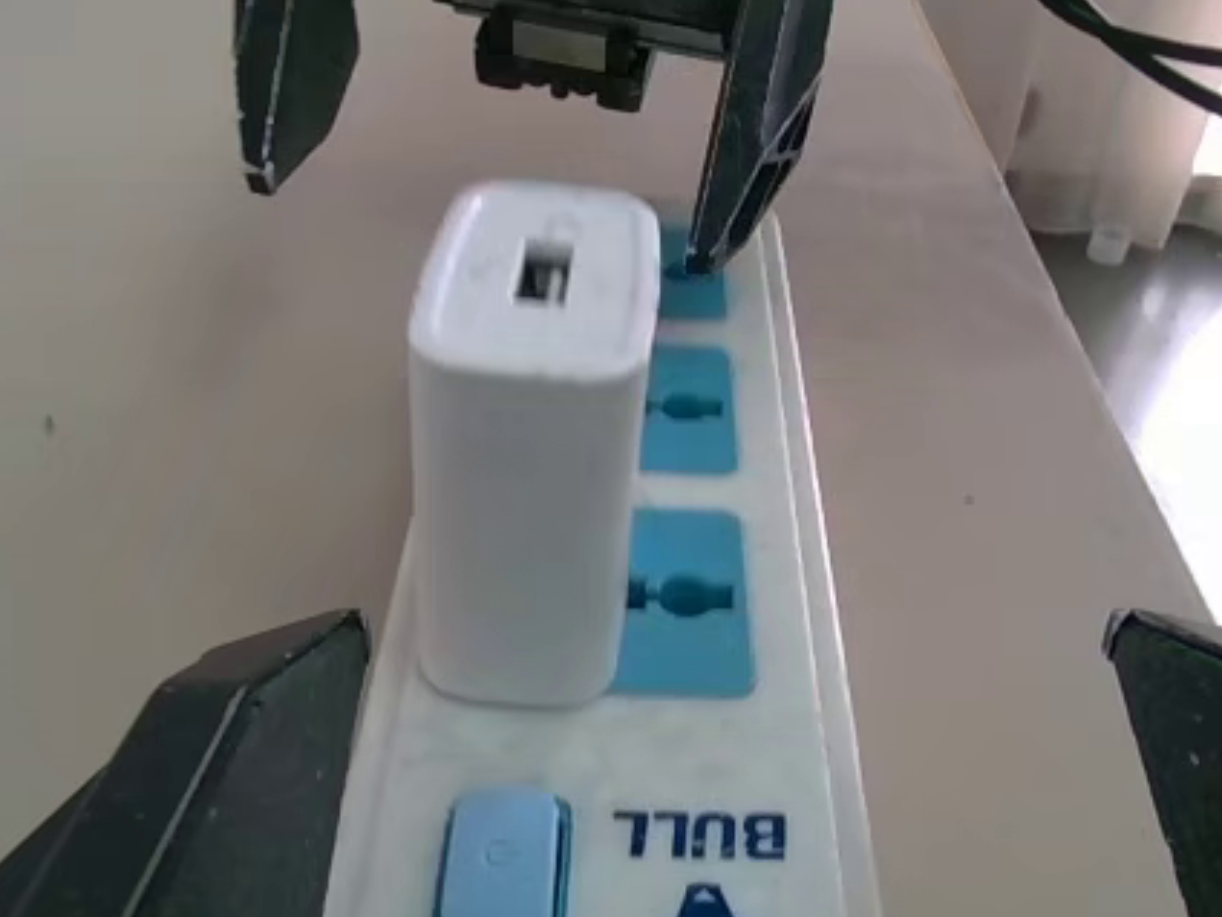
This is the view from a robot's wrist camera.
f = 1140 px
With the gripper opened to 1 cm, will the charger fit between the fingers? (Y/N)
N.

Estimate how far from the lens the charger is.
11.1 cm.

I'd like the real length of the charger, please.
6.0 cm.

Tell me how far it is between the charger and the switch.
4.4 cm.

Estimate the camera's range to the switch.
11.5 cm.

